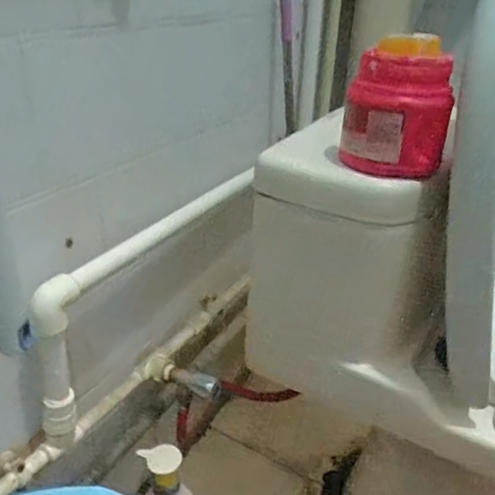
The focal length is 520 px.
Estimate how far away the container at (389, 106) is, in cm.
50.0
